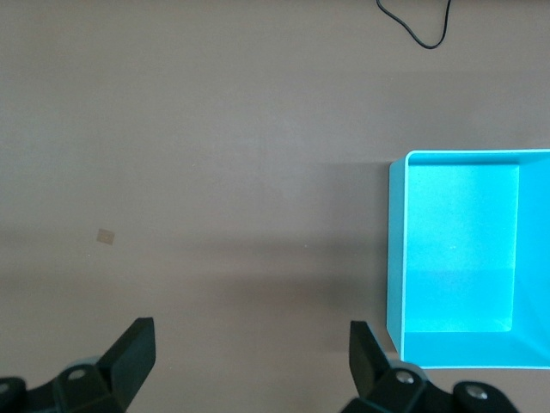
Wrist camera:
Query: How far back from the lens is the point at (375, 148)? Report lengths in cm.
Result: Around 57.0 cm.
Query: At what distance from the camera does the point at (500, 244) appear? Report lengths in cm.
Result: Around 57.1 cm.
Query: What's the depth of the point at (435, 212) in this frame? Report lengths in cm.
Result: Around 57.1 cm.
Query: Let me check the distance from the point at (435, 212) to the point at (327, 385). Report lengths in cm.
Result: Around 36.2 cm.
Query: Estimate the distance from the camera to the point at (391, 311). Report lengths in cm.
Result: Around 53.8 cm.
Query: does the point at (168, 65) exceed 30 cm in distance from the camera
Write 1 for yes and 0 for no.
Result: 1
